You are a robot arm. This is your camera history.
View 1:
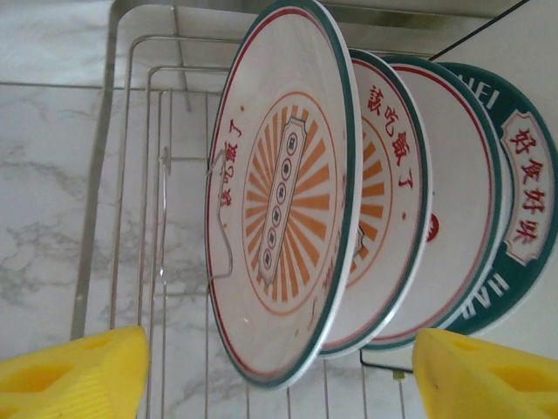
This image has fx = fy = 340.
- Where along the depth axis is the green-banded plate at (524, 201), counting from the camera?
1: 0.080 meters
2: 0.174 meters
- 2
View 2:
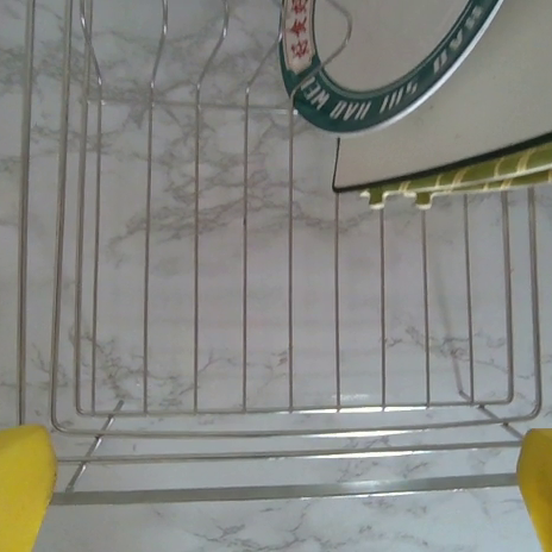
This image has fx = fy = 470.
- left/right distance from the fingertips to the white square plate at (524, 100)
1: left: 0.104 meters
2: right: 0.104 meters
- 2
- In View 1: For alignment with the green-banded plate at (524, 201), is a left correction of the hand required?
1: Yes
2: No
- 2
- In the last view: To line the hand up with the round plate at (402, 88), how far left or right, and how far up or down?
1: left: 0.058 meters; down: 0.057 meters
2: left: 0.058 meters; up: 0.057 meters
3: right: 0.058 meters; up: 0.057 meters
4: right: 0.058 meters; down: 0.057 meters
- 3
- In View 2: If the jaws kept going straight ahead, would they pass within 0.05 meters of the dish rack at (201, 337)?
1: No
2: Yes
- 1
